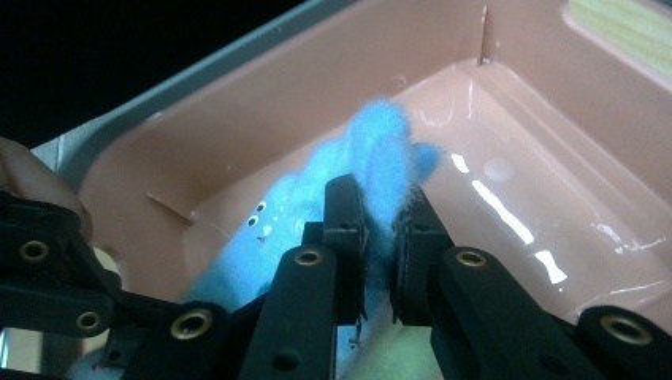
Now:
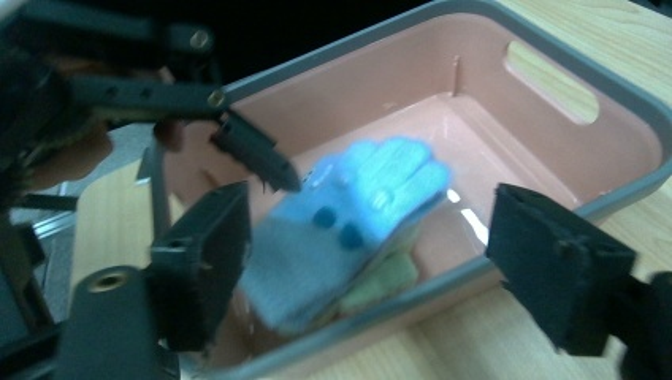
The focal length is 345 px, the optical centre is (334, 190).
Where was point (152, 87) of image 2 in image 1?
moved
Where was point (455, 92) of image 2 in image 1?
[482, 58]
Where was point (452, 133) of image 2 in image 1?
[480, 118]
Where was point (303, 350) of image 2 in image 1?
out of view
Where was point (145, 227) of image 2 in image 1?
hidden
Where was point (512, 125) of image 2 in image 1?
[569, 104]
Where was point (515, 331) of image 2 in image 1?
out of view
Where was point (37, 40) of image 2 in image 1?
moved
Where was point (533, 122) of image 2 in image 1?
[605, 101]
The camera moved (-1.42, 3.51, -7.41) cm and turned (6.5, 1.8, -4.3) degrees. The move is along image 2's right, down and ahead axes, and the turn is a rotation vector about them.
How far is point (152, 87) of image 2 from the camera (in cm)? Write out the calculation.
Match in image 1: it moved, so can't triangulate
Depth: about 10.4 cm
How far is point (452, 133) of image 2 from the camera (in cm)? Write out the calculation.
Match in image 1: (480, 118)
Lens distortion: small
With the camera's turn undone = (480, 118) rotated by (-6.5, -1.8, 4.3) degrees = (469, 169)
Parallax in y = 169 - 133 = 36 px
Pixels from centre = 169 - 190 = -21 px
Depth = (focal length * move down - pixels from centre * move ahead) / parallax = (345 * 3.51 - (-21) * (-7.41)) / 36 = (1210.95 - 155.61) / 36 = 1055.34 / 36 = 29.3 cm
